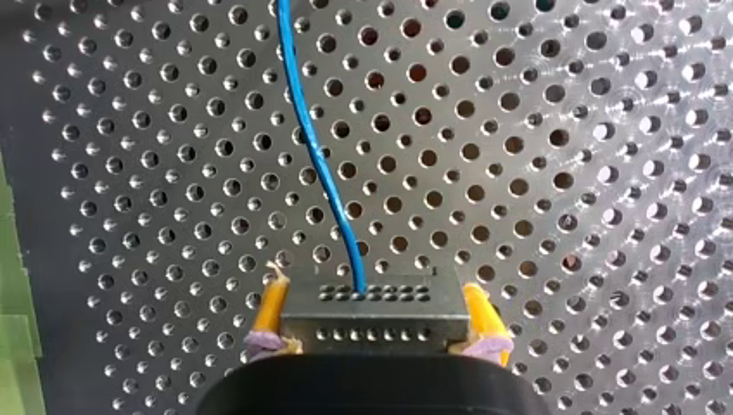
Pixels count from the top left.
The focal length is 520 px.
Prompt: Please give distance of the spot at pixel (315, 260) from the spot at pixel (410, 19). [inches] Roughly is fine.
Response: About 5 in.

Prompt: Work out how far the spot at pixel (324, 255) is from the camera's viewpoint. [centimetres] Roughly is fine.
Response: About 27 cm.

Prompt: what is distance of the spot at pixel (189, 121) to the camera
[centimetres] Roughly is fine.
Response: About 26 cm.

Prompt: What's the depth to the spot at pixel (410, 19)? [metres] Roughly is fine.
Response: About 0.24 m.

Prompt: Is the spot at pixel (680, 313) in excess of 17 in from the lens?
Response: No.

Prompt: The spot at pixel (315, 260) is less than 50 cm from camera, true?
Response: Yes.

